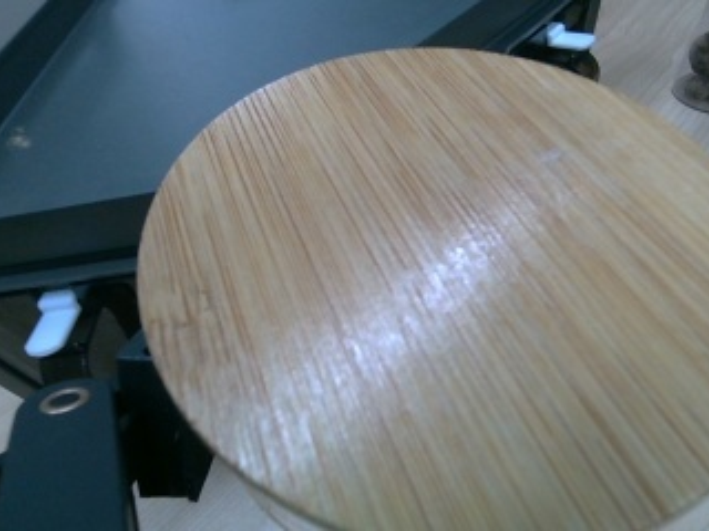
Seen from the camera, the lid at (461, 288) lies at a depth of three inches.
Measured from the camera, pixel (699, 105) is fifteen inches away.
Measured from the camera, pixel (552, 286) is three inches away.
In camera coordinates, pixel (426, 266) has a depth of three inches.
